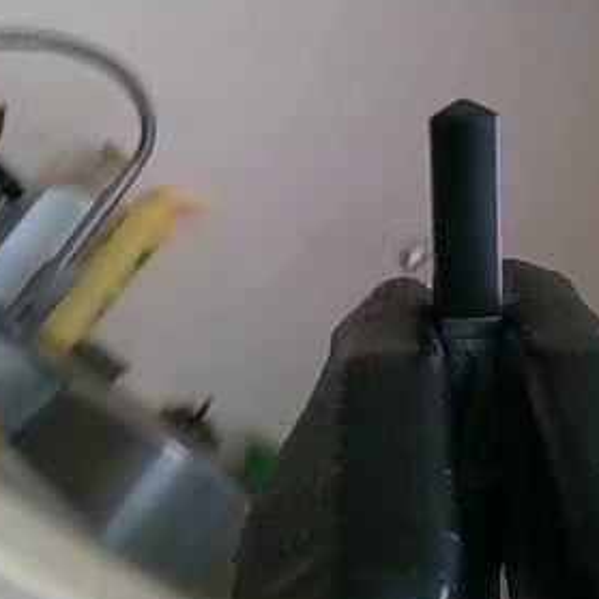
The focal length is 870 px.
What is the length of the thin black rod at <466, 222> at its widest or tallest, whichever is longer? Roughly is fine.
2 centimetres
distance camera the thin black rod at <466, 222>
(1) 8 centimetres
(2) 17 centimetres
(1) 8 centimetres
